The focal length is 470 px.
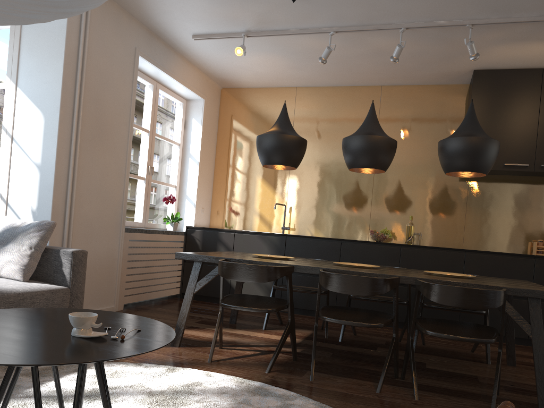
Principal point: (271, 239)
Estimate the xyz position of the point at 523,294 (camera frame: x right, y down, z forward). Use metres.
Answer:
(1.46, 0.32, 2.72)

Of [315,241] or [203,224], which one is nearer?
[315,241]

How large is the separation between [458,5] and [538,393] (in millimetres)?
2900

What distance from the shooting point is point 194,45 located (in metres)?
4.97

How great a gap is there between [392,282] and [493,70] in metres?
3.32

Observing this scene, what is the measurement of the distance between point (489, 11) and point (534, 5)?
0.32 m

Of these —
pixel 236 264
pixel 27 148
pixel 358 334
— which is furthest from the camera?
pixel 358 334

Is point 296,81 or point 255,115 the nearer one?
point 296,81

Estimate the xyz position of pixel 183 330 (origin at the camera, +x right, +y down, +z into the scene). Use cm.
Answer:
(-64, 66, 340)

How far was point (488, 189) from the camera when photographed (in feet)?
17.5

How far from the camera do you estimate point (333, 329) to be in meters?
4.59

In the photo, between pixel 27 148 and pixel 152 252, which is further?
pixel 152 252

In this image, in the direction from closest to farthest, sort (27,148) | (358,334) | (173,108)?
(27,148) < (358,334) < (173,108)

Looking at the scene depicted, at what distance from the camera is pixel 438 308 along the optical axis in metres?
3.92

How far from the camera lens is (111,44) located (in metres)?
4.17

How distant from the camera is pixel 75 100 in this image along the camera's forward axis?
12.4 feet

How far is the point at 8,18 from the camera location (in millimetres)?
1493

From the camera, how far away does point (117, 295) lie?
4.54 m

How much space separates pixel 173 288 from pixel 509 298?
364 cm

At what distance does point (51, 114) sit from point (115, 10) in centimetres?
121

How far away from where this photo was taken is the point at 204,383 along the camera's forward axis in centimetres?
259

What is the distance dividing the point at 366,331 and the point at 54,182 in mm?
3095

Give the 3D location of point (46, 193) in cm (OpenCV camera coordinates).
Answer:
(-177, -36, 369)
